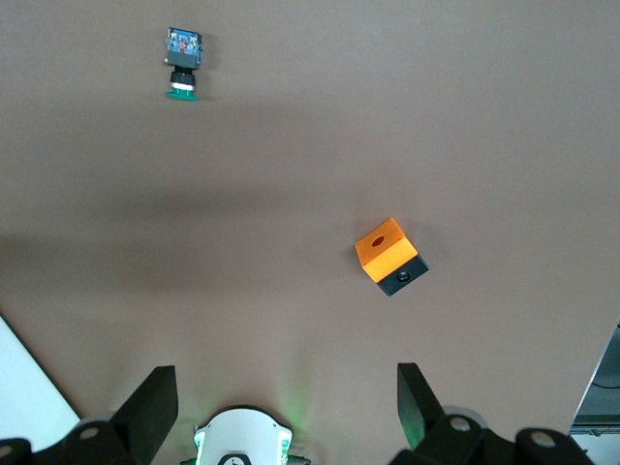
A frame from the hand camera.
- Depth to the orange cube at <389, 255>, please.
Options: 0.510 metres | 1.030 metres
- 0.510 metres
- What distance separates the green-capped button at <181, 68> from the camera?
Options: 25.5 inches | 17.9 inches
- 17.9 inches
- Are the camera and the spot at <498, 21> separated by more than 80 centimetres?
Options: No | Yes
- No
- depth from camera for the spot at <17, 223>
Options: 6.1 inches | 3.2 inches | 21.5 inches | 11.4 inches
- 21.5 inches
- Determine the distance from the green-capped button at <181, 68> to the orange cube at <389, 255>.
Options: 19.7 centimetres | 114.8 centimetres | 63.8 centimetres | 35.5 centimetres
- 35.5 centimetres
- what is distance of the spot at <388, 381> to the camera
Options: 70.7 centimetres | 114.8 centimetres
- 70.7 centimetres
